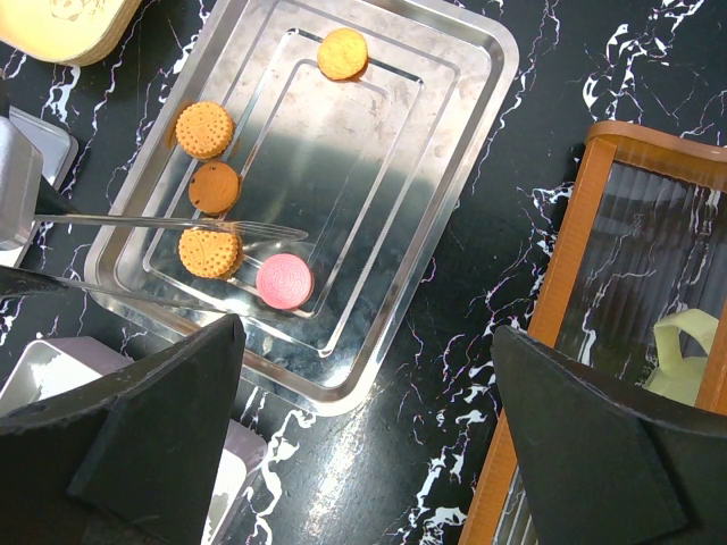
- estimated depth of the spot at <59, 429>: 63 millimeters
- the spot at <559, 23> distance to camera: 369 millimeters
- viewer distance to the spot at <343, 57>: 370 millimeters
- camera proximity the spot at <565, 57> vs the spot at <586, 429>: The spot at <586, 429>
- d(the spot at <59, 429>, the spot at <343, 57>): 371 millimeters
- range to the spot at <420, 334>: 355 millimeters
